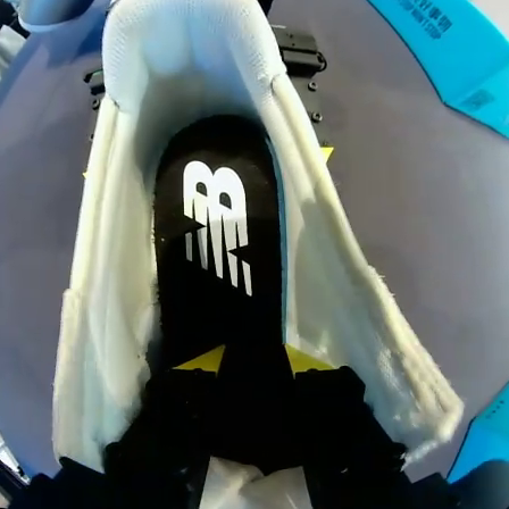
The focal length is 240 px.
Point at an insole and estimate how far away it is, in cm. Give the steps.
Position in the image: (216, 195)
Edges: (159, 300), (281, 291)
Span in the image = √((281 - 159)² + (300 - 291)²) = 122 px
Real span ≈ 5.3 cm
Distance from the camera = focal length · real span / span in the image = 240 · 5.3 / 122 = 10.4 cm
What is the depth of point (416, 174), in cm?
16.1
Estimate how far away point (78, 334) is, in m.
0.046
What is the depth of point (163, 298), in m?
0.099
